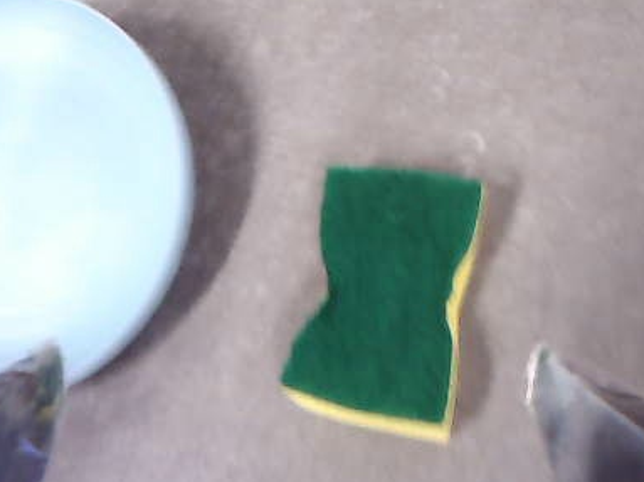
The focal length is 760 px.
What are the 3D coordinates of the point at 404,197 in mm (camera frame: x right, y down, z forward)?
(34, -18, 309)

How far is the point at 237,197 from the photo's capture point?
0.372 meters

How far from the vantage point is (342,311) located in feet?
1.006

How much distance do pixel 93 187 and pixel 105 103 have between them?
4.8 centimetres

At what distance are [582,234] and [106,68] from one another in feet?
0.847

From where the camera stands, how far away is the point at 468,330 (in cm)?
32.0

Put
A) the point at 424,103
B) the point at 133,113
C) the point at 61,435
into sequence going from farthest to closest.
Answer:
the point at 133,113 > the point at 424,103 > the point at 61,435

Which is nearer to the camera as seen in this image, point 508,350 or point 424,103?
point 508,350

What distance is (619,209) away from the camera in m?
0.317

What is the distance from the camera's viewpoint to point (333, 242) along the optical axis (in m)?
0.317

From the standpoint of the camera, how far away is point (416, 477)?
30.8 centimetres

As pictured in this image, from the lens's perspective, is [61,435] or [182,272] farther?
[182,272]

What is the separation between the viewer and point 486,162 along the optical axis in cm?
34.1

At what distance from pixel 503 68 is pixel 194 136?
157 mm

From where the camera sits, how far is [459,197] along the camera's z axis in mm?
306

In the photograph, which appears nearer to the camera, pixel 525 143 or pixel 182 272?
pixel 525 143

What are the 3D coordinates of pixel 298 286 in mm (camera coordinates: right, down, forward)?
(-11, 21, 348)

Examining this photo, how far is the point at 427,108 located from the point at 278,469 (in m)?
0.177

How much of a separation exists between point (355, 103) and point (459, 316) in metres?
0.118

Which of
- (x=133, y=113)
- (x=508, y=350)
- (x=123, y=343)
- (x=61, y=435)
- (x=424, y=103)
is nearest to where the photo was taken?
(x=61, y=435)

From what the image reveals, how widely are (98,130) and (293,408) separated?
183 mm

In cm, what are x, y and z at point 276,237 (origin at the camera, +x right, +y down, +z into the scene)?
(-2.2, -0.2, 35.9)

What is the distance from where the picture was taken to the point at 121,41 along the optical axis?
400 mm
